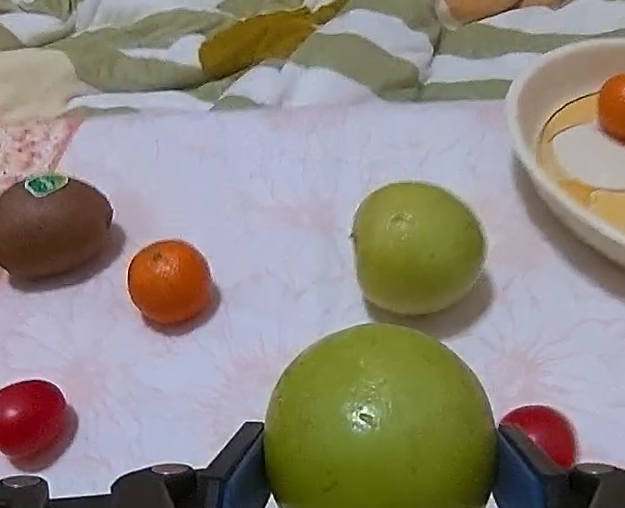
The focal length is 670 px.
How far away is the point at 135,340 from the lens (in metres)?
0.29

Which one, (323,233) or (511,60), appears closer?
(323,233)

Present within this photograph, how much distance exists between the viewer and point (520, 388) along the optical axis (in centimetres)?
25.3

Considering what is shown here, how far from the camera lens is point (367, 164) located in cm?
35.5

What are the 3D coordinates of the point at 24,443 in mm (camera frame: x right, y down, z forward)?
(-112, 71, 240)

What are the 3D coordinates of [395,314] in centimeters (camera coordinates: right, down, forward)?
(3.3, 2.4, 27.3)

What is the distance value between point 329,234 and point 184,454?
0.13m

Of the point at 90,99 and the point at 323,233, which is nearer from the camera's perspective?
the point at 323,233

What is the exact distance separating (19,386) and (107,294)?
0.07 m

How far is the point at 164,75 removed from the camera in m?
0.78

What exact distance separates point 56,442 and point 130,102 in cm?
57.1

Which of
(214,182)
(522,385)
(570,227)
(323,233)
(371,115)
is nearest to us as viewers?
(522,385)

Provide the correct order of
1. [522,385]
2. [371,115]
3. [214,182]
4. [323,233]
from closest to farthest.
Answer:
[522,385], [323,233], [214,182], [371,115]

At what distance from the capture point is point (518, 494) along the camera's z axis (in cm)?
10.7

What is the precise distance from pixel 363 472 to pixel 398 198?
6.66 inches

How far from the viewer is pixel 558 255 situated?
0.982 feet

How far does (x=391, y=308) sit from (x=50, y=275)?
169mm

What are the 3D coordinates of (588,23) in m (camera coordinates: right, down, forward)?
(0.359, -0.309, 0.815)

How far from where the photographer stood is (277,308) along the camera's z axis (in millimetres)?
294

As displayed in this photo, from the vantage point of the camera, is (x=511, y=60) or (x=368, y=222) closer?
(x=368, y=222)

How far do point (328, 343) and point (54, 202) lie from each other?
0.22m

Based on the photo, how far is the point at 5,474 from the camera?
247 mm

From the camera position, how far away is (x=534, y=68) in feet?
1.15
